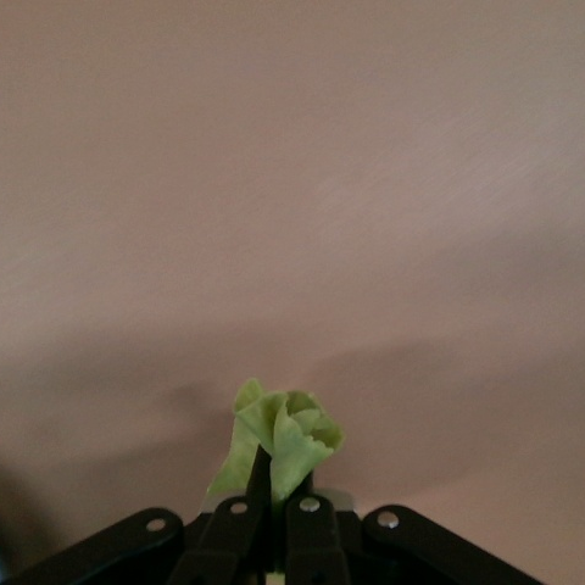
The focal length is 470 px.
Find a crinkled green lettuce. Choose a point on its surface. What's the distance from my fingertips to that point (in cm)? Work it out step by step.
Where the fingertips would meet: at (286, 466), depth ≈ 16.4 cm
Crinkled green lettuce: at (288, 423), depth ≈ 14.3 cm
Ahead = object depth - fingertip depth = 14.3 - 16.4 = -2.1 cm
Right of the fingertips ≈ 0.2 cm
Down from the fingertips ≈ -2.1 cm
Distance = sqrt(ahead^2 + right^2 + down^2) = sqrt((-2.1)^2 + 0.2^2 + (-2.1)^2) = 3.0 cm
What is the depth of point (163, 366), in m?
0.23
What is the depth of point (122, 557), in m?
0.10
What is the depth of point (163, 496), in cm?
23.5
